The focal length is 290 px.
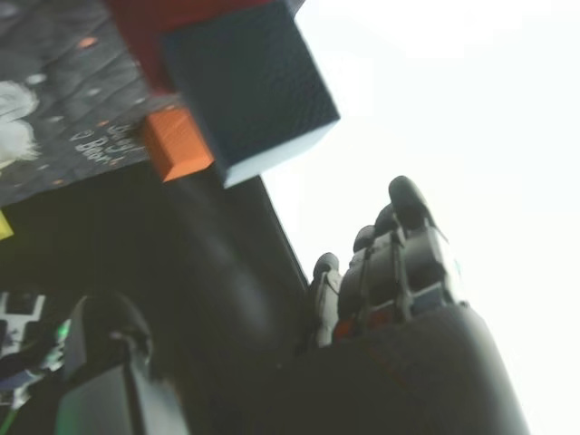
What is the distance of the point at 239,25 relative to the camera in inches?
4.15

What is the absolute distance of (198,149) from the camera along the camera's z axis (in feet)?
1.086

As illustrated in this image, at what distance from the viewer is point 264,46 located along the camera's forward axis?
0.349 ft

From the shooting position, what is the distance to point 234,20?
0.346 feet

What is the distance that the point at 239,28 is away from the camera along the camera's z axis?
106mm
